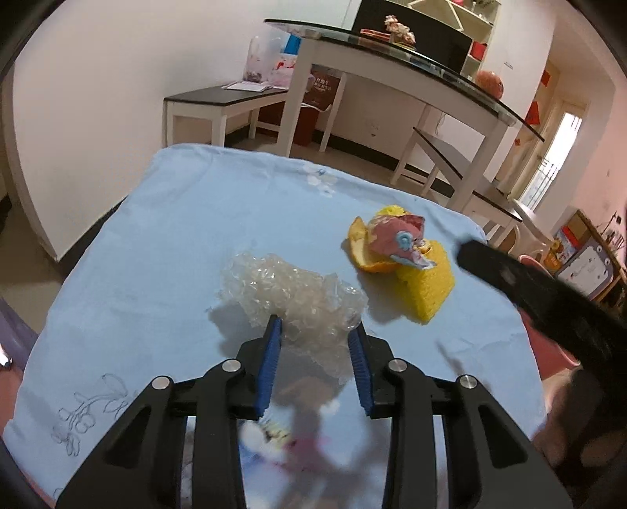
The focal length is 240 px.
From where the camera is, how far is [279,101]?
1.12 m

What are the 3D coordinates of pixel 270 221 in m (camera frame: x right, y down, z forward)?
(-0.045, -0.038, 0.244)

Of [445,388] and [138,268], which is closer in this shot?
[445,388]

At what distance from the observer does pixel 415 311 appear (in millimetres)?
211

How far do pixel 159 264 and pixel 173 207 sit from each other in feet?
0.25

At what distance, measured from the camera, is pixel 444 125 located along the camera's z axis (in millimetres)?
1423

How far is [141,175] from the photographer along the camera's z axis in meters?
0.76

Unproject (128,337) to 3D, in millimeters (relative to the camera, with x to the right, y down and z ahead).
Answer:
(-130, 55, 124)

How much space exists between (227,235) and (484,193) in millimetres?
902

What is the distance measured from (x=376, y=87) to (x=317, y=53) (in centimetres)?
122.3

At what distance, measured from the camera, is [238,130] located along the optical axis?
1.43m

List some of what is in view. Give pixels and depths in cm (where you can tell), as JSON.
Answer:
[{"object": "yellow sponge", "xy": [427, 290], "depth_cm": 19.6}, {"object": "crumpled pink wrapper", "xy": [400, 239], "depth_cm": 18.7}, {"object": "orange peel", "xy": [365, 255], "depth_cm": 23.1}, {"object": "glass-topped white table", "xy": [392, 63]}, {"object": "blue-clothed table", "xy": [176, 235], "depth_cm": 19.7}]

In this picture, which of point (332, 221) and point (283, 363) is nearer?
point (283, 363)

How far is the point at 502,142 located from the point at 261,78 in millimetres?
1861

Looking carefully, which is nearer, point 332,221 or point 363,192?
point 332,221

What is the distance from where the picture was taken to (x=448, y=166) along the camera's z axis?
2.816 feet

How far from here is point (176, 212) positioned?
0.21 metres

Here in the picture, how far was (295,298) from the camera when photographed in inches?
4.73
